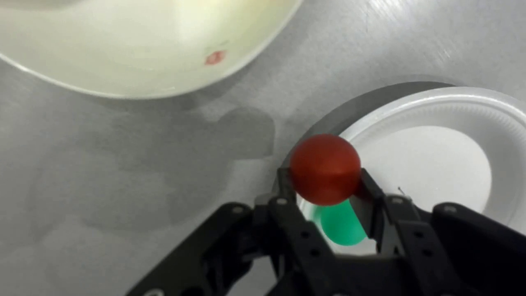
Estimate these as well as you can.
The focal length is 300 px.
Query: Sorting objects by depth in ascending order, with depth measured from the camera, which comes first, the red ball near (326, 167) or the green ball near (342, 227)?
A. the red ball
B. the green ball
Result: A
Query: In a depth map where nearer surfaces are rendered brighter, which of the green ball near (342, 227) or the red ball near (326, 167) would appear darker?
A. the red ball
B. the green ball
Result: B
